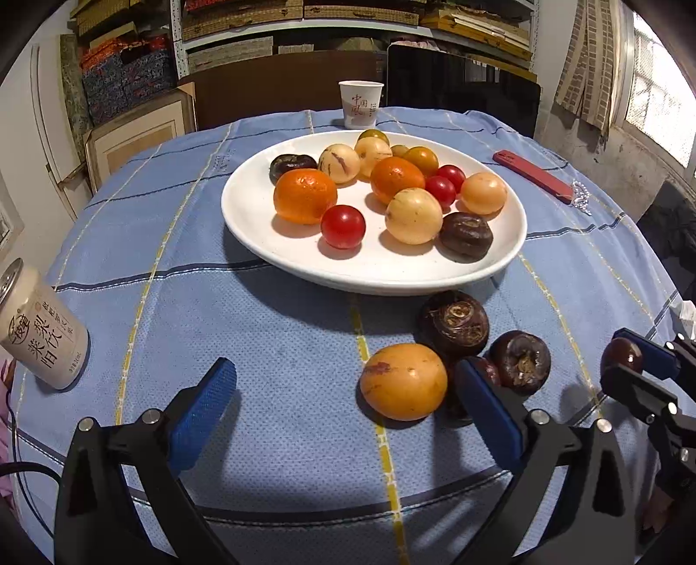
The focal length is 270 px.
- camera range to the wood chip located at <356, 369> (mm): not in view
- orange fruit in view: yep
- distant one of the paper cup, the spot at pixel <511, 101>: spot at pixel <511, 101>
